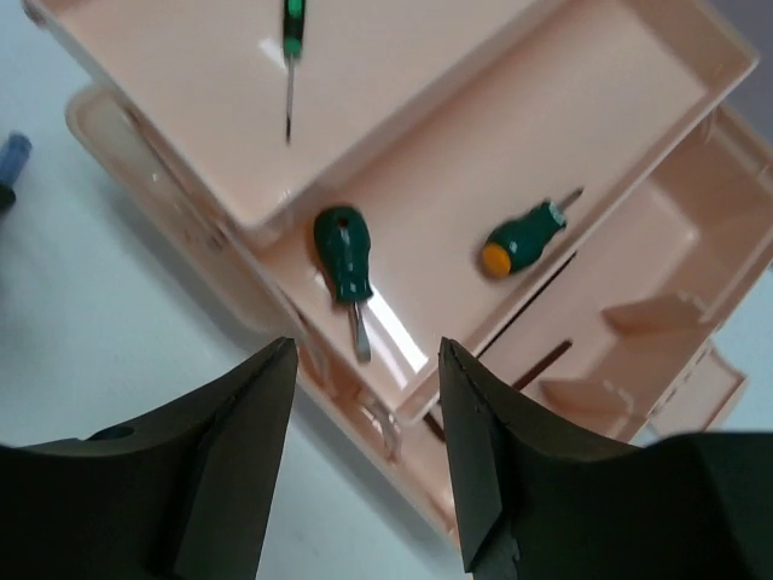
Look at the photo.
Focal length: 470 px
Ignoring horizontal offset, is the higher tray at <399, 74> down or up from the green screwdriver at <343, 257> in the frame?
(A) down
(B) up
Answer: B
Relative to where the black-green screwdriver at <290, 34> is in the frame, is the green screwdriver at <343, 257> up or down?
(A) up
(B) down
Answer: B
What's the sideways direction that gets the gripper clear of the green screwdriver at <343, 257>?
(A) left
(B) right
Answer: B
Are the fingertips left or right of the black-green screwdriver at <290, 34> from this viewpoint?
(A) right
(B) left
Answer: A
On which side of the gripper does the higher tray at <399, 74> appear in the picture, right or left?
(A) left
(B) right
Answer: B
